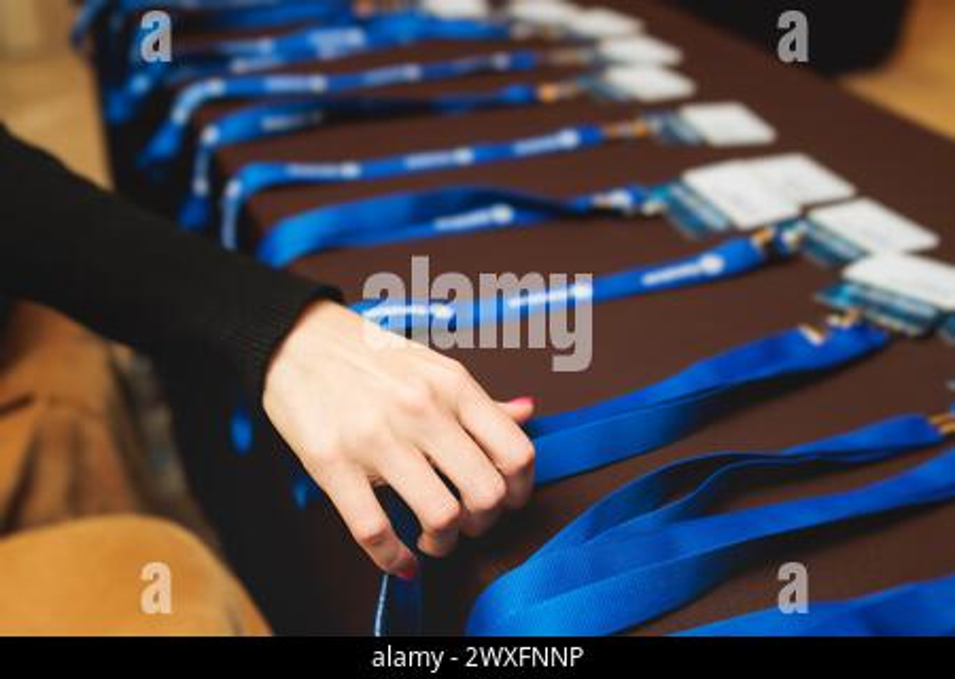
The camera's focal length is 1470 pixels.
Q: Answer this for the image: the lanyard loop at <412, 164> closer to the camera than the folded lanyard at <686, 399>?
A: Nope.
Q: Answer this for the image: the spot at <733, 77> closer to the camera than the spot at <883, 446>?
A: Nope.
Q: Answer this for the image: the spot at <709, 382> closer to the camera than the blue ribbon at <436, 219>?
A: Yep.
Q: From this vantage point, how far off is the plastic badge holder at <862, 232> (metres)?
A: The depth is 1.117 m.
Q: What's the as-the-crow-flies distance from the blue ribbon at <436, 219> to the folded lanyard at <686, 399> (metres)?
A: Estimated: 0.307 m.
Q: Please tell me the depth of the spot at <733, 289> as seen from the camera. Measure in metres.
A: Depth: 1.064 m.
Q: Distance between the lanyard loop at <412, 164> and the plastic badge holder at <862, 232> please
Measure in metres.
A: About 0.364 m apart.
